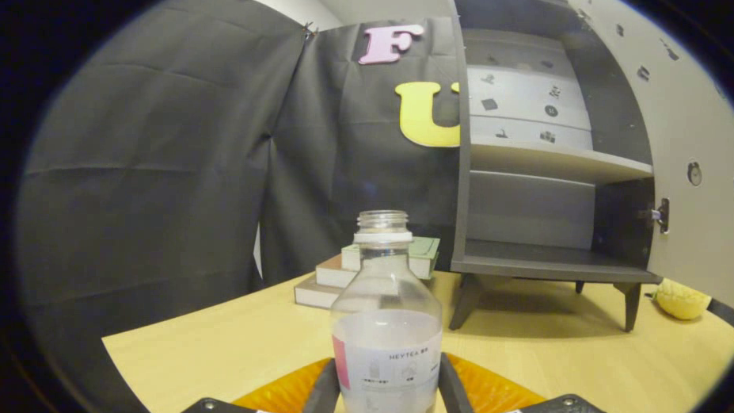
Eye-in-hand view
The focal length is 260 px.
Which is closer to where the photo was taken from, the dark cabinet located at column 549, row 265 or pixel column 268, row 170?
dark cabinet located at column 549, row 265

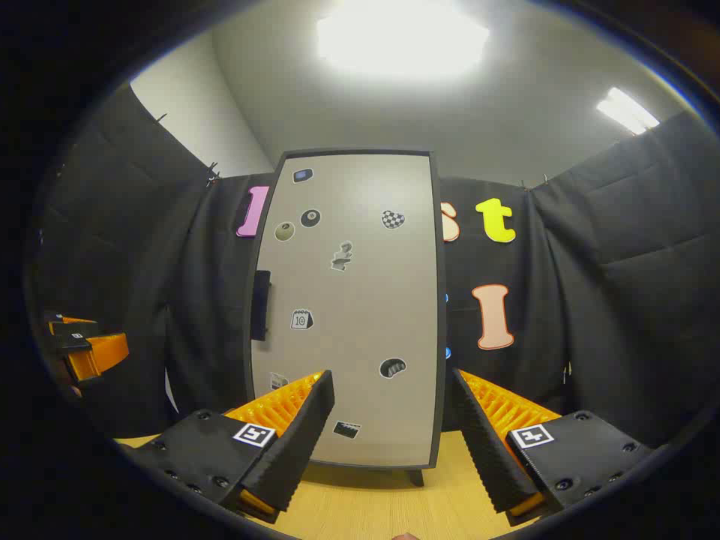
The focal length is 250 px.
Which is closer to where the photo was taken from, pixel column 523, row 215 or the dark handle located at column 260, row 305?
dark handle located at column 260, row 305

